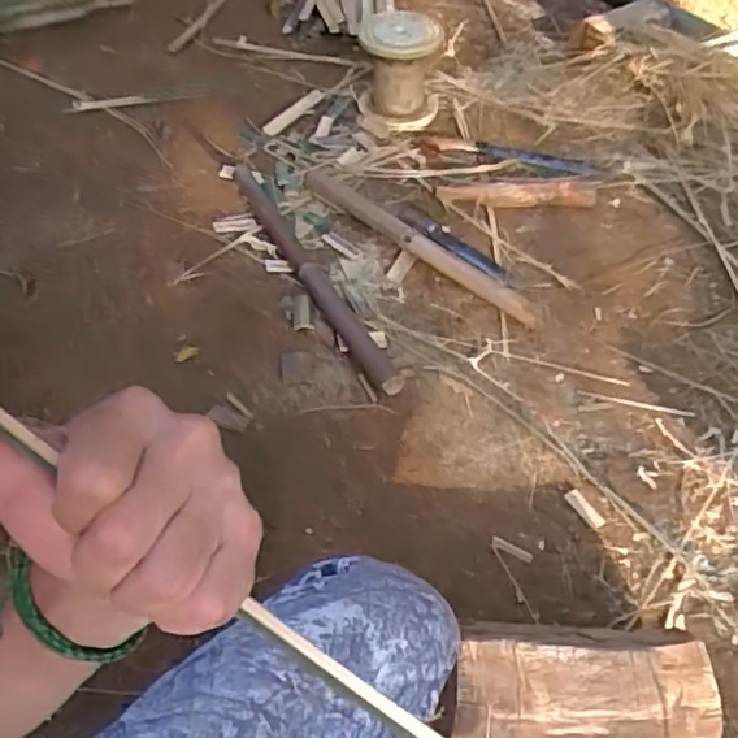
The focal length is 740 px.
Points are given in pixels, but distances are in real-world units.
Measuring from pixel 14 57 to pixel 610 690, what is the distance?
201.5 cm

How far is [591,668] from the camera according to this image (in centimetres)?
80.0

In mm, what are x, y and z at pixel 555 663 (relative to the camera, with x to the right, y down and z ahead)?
(202, 318, 801)

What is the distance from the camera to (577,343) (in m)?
1.293

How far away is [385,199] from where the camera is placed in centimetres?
159.1

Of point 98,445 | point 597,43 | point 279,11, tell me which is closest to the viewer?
point 98,445

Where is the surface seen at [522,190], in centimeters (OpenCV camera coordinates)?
(32.2, -37.4, 155.1)

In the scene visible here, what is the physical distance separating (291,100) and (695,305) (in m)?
1.133

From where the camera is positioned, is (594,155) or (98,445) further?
(594,155)

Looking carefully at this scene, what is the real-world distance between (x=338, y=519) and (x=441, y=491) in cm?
15.8

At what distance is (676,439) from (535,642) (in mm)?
507

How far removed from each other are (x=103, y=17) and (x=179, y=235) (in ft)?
3.968

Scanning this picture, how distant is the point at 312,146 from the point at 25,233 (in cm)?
64.5

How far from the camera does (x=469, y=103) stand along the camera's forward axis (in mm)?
1876

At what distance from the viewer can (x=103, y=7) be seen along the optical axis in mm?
2248

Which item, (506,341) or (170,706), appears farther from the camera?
(506,341)

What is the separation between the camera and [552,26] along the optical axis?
7.052 ft

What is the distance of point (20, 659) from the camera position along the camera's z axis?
0.366 m

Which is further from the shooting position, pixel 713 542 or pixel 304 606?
pixel 713 542

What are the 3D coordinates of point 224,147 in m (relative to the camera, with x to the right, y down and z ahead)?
(-0.343, -0.525, 1.754)

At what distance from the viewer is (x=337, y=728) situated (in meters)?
0.563

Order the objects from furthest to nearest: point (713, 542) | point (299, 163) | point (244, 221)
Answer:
point (299, 163) > point (244, 221) > point (713, 542)

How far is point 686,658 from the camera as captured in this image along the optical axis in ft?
2.658
